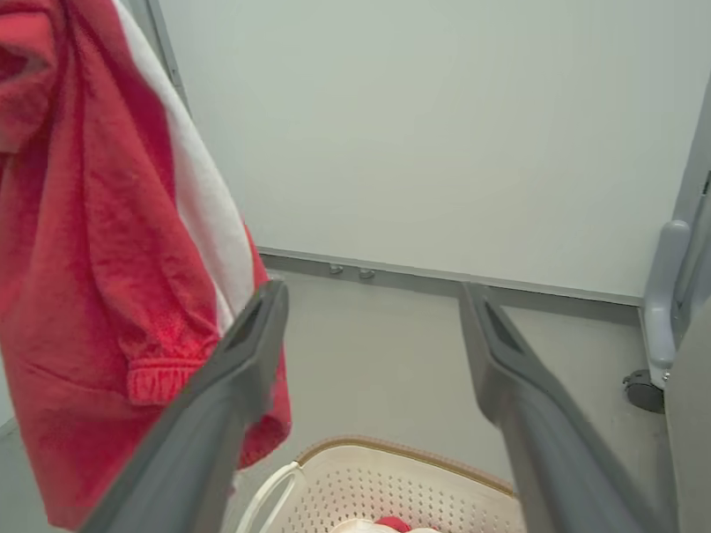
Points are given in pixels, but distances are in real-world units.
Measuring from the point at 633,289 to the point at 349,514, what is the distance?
0.617m

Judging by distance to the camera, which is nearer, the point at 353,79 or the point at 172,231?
the point at 172,231

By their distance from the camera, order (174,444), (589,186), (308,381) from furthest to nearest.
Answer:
(308,381), (589,186), (174,444)

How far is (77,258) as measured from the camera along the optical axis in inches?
5.43

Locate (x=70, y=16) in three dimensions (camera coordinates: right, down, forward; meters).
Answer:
(-0.088, -0.077, 0.129)

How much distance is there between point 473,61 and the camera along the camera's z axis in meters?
0.684

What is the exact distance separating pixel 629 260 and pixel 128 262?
82.3 cm

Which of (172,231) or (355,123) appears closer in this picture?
(172,231)

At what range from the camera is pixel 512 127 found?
712 mm

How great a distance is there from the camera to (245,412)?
0.276 feet

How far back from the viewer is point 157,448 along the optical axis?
67 millimetres

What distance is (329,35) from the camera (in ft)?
2.469

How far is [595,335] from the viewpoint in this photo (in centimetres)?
81.4

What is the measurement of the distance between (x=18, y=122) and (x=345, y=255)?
878mm

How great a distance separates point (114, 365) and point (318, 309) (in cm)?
84.4

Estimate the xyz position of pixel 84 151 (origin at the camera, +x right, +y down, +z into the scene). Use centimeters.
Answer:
(-8.5, -3.6, 13.3)

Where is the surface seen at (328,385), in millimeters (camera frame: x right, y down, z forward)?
(-50, 217, 793)

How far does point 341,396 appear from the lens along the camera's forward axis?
0.767m

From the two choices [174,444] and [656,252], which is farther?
[656,252]

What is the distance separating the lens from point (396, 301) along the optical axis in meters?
0.980

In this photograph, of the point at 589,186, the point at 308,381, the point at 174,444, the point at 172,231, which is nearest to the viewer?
the point at 174,444

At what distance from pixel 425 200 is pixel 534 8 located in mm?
361

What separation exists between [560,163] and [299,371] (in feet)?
1.946
